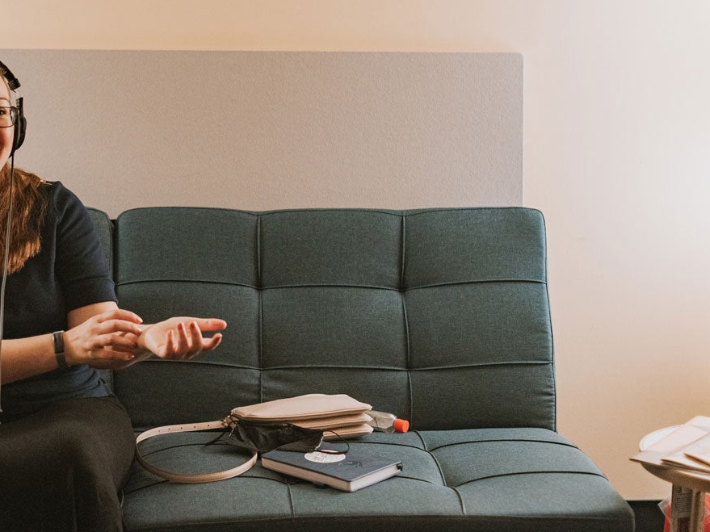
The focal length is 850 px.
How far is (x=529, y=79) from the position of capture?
248 centimetres

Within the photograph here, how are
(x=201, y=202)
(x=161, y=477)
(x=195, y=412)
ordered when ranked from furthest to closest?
(x=201, y=202) > (x=195, y=412) > (x=161, y=477)

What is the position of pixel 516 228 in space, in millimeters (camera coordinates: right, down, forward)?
(411, -97, 2196)

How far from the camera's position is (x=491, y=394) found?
2.09 m

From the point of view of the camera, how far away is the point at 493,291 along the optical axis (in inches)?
84.6

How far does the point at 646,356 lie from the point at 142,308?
58.2 inches

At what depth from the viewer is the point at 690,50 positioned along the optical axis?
251 centimetres

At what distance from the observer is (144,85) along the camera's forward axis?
7.68 feet

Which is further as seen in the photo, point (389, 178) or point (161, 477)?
point (389, 178)

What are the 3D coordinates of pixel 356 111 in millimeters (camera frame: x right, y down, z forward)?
(4, -441, 2421)

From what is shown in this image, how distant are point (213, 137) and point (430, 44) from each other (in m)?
0.68

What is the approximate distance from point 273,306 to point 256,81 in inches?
26.5

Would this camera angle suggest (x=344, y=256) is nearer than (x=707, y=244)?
Yes

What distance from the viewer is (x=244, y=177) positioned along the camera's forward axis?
2404mm

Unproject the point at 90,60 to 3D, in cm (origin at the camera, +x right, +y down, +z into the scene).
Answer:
(-73, -57, 231)

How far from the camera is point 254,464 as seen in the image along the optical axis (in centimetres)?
180

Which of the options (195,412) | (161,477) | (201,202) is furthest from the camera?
(201,202)

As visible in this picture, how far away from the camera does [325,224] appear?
218cm

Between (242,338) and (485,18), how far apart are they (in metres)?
1.16

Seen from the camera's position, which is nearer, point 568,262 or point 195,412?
point 195,412

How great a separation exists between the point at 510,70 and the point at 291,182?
696mm

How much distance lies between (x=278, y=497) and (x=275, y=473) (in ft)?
0.43

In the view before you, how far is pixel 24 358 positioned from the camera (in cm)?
158
